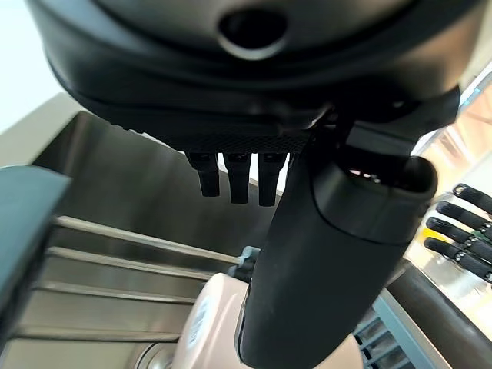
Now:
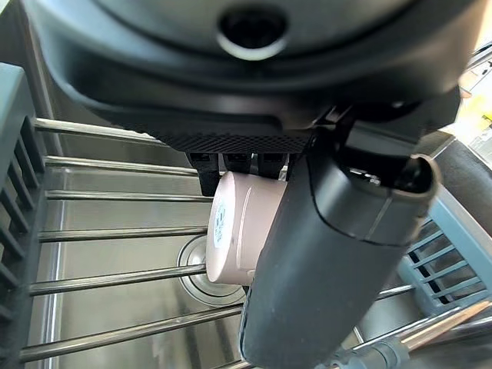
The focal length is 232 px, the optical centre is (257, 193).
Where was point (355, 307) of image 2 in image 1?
on the gripper
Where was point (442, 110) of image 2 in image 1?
on the gripper
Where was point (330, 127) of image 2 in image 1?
on the gripper
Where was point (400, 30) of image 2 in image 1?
on the gripper
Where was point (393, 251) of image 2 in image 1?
on the gripper
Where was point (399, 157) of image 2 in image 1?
on the gripper
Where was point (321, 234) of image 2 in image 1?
on the gripper
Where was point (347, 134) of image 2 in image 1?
on the gripper
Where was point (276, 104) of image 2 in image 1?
on the gripper
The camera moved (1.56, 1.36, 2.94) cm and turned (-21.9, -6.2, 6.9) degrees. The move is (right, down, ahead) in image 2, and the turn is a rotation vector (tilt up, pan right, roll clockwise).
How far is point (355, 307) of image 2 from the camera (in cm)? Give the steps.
Same point in image 1: it moves with the camera, so can't triangulate
Estimated depth ≈ 8.2 cm
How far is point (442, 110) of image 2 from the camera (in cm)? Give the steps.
Same point in image 1: it moves with the camera, so can't triangulate
Estimated depth ≈ 6.7 cm
